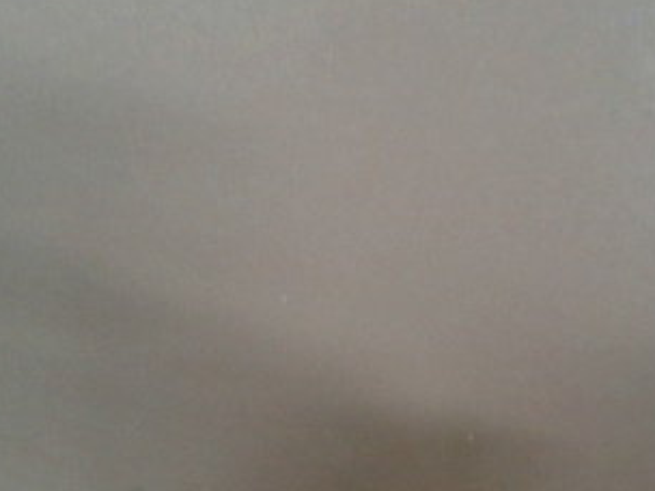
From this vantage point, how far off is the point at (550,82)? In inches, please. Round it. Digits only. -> 12
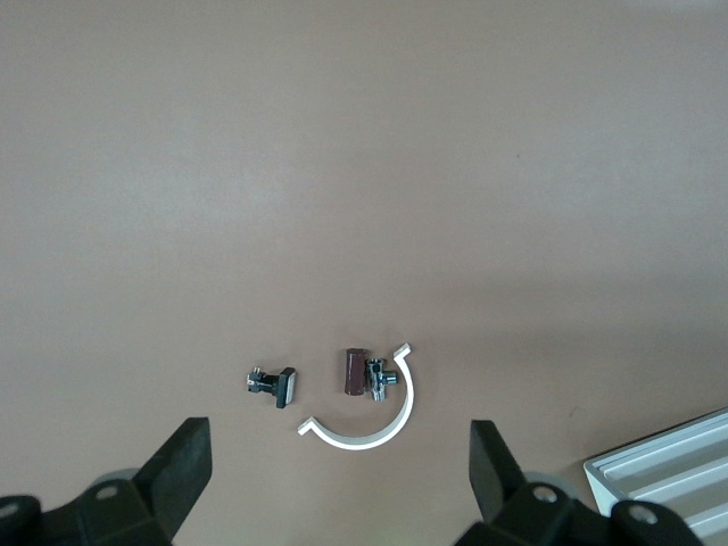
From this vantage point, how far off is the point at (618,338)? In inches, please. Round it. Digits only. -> 25
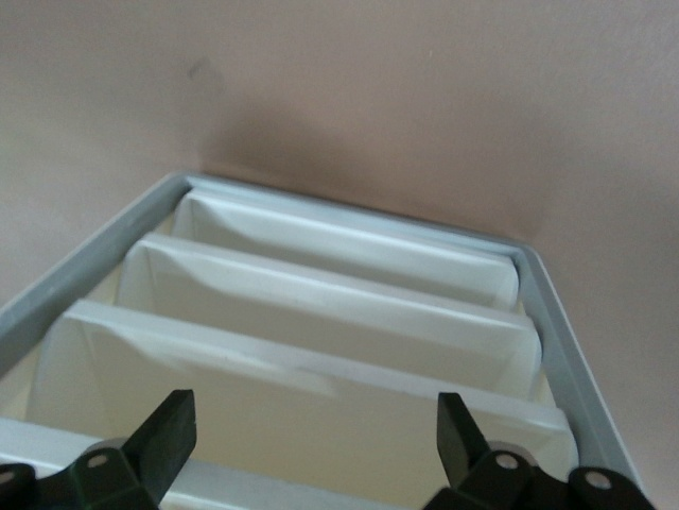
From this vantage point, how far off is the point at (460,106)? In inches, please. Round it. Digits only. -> 10
